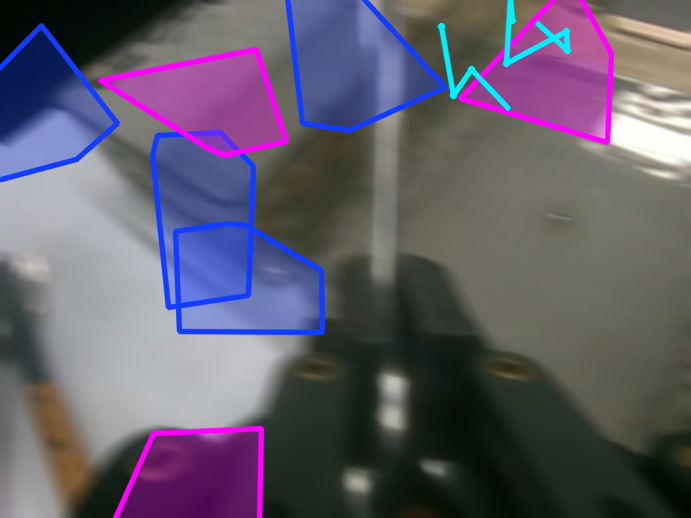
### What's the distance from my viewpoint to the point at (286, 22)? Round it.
Approximately 0.37 m.

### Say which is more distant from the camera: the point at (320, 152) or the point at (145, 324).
The point at (145, 324).

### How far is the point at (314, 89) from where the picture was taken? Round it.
Approximately 0.35 m.

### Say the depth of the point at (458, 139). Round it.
Approximately 0.29 m.

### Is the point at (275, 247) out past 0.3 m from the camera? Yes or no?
No.

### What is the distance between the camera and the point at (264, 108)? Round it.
Approximately 0.35 m.

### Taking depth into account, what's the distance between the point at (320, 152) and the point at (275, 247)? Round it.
Approximately 0.06 m.

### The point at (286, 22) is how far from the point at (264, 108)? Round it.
Approximately 0.08 m.

